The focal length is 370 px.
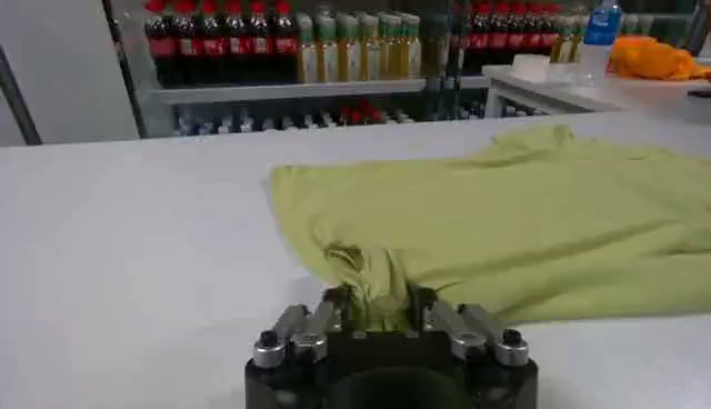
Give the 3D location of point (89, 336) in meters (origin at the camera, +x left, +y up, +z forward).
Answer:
(0.147, -0.070, 0.200)

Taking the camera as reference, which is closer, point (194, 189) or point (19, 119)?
point (194, 189)

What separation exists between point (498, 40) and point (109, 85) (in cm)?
160.6

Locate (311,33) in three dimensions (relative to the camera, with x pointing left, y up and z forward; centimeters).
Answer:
(14.3, 55.5, 115.7)

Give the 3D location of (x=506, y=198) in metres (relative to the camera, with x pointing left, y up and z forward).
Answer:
(-0.136, 0.010, 0.333)

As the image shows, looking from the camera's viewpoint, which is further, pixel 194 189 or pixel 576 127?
pixel 576 127

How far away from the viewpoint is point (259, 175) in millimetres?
376

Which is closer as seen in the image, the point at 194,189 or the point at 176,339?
the point at 176,339

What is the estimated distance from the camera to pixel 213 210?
31.5 cm

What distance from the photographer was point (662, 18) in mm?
1396

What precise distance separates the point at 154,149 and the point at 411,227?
1.095 feet

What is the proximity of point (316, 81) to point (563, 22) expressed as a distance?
0.932m

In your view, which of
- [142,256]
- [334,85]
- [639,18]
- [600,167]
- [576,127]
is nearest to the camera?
[142,256]

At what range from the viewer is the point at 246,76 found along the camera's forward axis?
3.835ft

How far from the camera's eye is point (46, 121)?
1.603m

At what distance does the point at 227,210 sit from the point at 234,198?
0.022 meters

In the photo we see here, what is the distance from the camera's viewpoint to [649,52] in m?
0.958

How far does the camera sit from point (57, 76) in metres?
1.530

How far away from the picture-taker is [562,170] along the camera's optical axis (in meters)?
0.380

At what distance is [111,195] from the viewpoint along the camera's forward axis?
0.342 m

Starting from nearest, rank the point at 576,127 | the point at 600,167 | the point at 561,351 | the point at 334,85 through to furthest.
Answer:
the point at 561,351, the point at 600,167, the point at 576,127, the point at 334,85

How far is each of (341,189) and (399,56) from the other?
3.436 feet

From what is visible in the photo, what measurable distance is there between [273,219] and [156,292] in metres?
0.105
